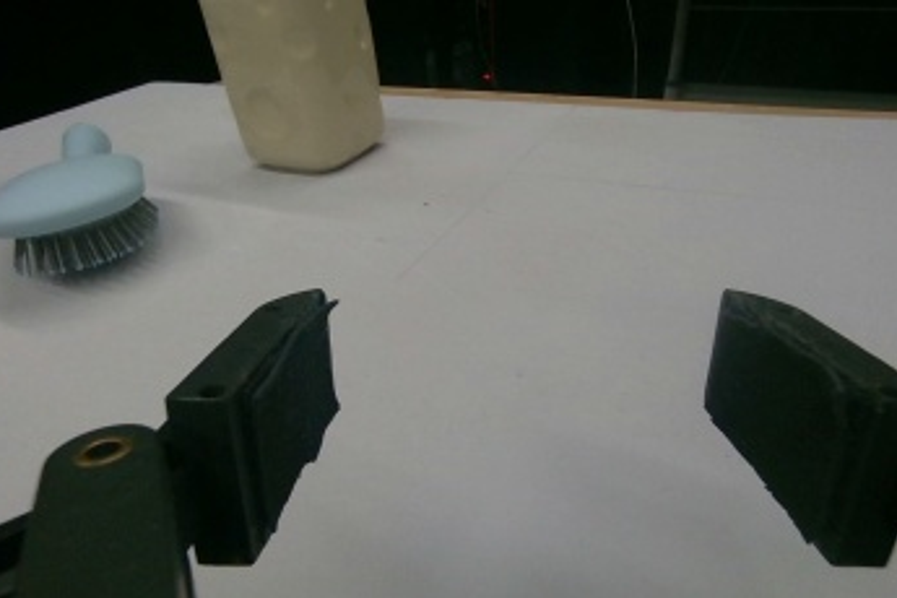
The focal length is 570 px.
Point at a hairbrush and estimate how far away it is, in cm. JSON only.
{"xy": [71, 209], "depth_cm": 24.9}
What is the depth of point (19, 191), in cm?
26.0
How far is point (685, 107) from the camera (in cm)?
49.5
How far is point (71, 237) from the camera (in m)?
0.268
